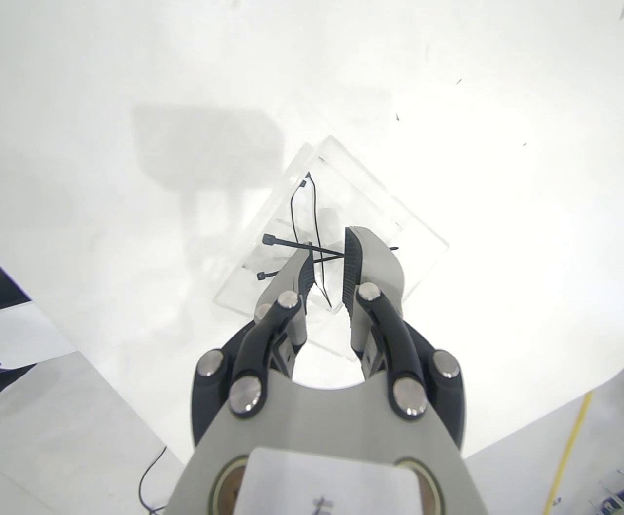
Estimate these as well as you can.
Operator: How far back from the lens is the surface at (87, 381)? Tell me briefly.
Robot: It's roughly 32.5 inches from the lens.
Operator: Say the depth of the surface at (175, 337). Tell me briefly.
Robot: The camera is 5.8 inches from the surface at (175, 337).
Operator: Could you work out the distance between the surface at (417, 169) and the surface at (480, 213)? Tell me briefly.
Robot: My estimate is 2.8 inches.
Operator: Which one is deeper in the image, the surface at (95, 87) or the surface at (417, 169)? Tell me briefly.
Robot: My answer is the surface at (417, 169).
Operator: how far away is the surface at (369, 410) from the camera in this shot
Tell me briefly.
Robot: 2.2 inches from the camera.
Operator: How much extra distance from the camera does the surface at (480, 213) have compared with the surface at (280, 487)? Tell me briefly.
Robot: About 5.3 inches.
